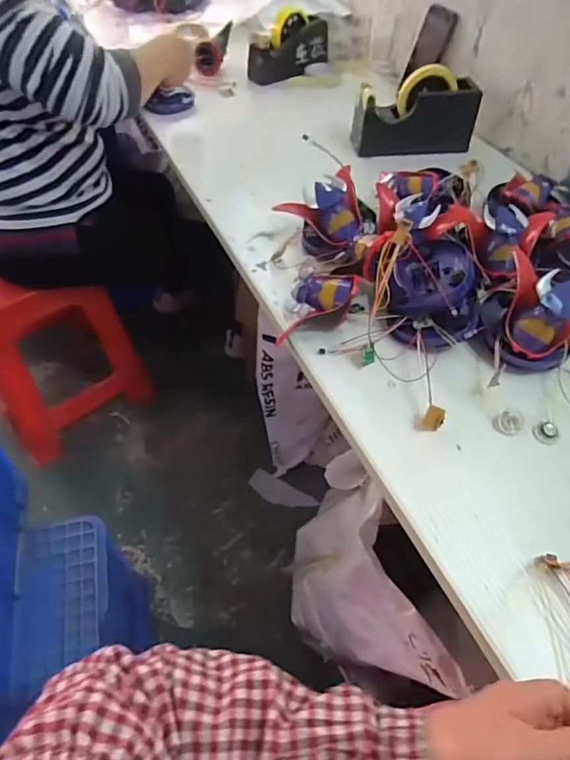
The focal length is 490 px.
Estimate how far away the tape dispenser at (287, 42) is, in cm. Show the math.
Opposite edges: (248, 47), (328, 47)
Actual size ≈ 16.8 cm
Size in the image = 328 − 248 = 80 px
Depth = focal length × actual size / size in the image = 490 × 16.8 / 80 = 102.9 cm
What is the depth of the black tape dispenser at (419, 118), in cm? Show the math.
Opposite edges: (354, 111), (479, 111)
Actual size ≈ 21.2 cm
Size in the image = 479 − 354 = 125 px
Depth = focal length × actual size / size in the image = 490 × 21.2 / 125 = 83.1 cm
